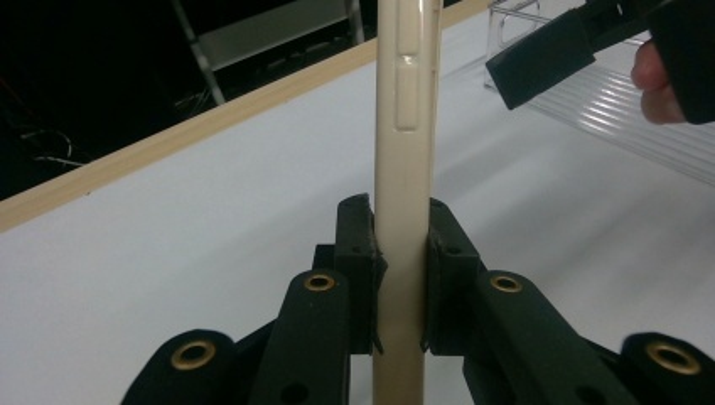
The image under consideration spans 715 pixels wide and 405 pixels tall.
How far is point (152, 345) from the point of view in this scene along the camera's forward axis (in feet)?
0.718

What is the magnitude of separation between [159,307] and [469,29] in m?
0.445

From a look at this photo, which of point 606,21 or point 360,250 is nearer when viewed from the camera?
point 360,250

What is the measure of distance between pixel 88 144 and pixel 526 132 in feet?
5.750

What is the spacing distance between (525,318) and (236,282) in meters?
0.213

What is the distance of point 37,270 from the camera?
0.278 m

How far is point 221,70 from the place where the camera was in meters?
1.979

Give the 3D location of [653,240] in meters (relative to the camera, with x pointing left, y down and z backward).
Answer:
(-0.175, 0.022, -0.215)

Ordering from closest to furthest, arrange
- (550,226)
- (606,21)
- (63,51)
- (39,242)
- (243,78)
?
(606,21) → (550,226) → (39,242) → (63,51) → (243,78)

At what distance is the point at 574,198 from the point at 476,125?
0.105m

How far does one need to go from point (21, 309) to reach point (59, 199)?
126 mm

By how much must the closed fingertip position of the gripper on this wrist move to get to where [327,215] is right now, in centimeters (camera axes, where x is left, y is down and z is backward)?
(3.2, 0.2, -15.8)

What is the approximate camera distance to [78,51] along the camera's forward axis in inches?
51.89

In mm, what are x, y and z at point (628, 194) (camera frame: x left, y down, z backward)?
(-179, -5, -240)

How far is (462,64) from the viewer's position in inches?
15.45

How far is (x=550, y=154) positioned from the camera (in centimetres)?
27.7

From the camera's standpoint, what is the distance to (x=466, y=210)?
9.99 inches

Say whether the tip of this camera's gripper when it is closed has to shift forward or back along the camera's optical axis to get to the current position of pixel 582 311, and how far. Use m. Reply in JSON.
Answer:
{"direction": "forward", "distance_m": 0.079}

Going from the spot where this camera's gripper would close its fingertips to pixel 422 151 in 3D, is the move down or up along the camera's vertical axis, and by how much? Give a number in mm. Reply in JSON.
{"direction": "up", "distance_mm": 19}

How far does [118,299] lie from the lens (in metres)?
0.247

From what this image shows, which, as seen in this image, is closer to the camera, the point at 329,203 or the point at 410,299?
the point at 410,299

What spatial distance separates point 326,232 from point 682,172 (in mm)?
245

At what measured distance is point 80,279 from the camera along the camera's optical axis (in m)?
0.265

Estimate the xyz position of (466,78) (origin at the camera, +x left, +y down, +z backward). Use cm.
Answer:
(-11.1, -12.7, -37.3)

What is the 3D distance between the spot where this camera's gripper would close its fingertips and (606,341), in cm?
14.6

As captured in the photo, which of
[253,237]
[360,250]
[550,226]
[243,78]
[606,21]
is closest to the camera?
[360,250]

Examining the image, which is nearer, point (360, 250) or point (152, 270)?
point (360, 250)
